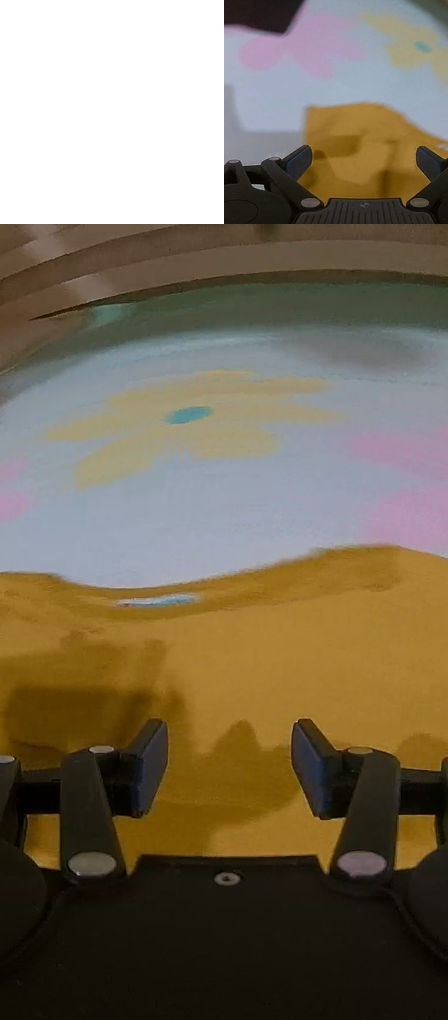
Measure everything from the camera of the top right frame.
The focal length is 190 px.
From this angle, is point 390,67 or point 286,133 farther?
point 390,67

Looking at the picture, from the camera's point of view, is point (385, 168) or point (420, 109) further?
point (420, 109)

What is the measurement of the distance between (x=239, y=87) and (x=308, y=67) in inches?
4.10

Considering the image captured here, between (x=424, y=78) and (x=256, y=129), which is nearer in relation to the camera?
(x=256, y=129)

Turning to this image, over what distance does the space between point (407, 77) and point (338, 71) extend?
0.450 feet

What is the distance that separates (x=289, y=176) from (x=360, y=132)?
0.485 feet

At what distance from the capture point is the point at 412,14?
523 mm

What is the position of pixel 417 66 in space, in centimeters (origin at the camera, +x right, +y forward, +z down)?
(16.9, 35.5, -9.7)

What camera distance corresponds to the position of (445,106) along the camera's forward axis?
1.030 feet

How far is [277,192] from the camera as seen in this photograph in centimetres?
7.7

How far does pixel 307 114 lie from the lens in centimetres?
21.7

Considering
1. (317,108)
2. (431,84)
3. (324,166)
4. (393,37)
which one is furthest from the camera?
(393,37)

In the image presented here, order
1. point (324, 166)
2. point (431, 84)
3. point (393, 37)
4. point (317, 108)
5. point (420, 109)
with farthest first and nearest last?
point (393, 37) > point (431, 84) > point (420, 109) > point (317, 108) > point (324, 166)

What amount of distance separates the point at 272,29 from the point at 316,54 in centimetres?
9.3

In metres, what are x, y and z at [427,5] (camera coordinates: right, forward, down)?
(0.392, 0.653, -0.482)

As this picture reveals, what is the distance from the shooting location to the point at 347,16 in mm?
376

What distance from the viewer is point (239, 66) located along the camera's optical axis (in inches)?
8.95

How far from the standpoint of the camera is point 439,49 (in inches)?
17.50

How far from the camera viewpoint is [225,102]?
194 mm

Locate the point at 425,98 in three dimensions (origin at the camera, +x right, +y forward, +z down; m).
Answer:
(0.161, 0.308, -0.024)

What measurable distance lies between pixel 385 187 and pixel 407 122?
0.110 meters

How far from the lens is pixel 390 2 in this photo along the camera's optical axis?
0.512 m

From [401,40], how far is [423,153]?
1.150ft
